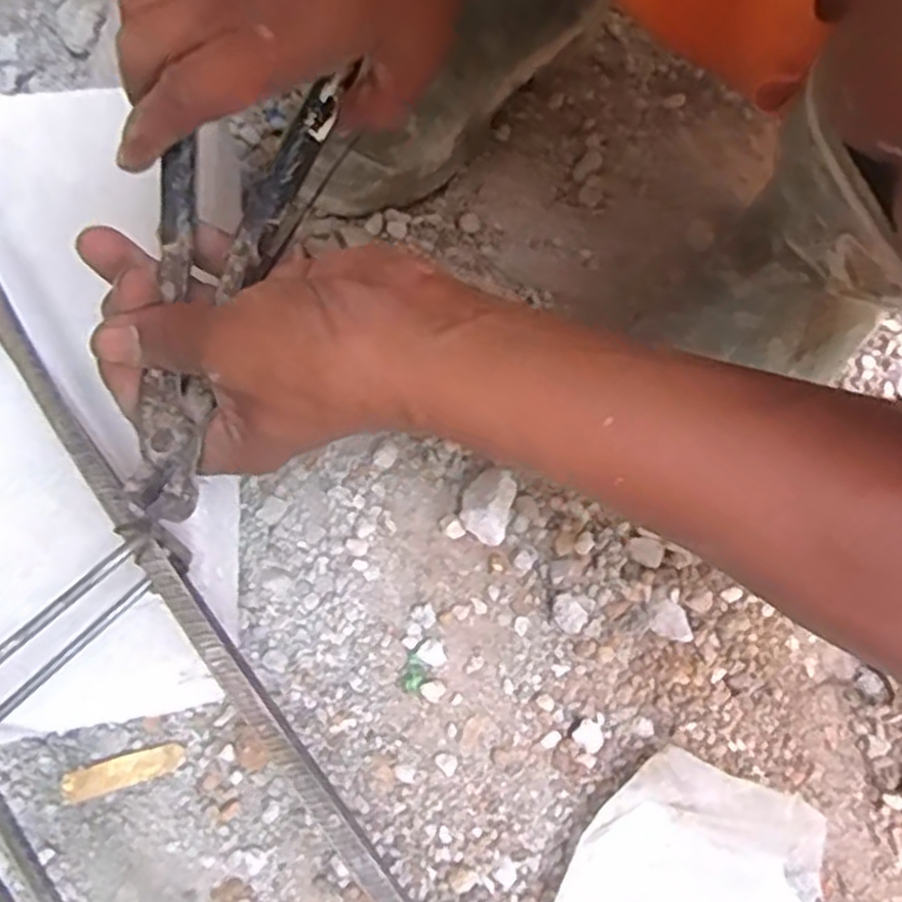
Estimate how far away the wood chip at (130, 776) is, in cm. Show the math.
Edges: (62, 791), (185, 753)
Real size ≈ 6.3 cm
Size in the image = √((185 - 62)² + (791 - 753)²) = 129 px
Focal length ≈ 800 px
Depth = focal length · real size / size in the image = 800 · 6.3 / 129 = 39.1 cm
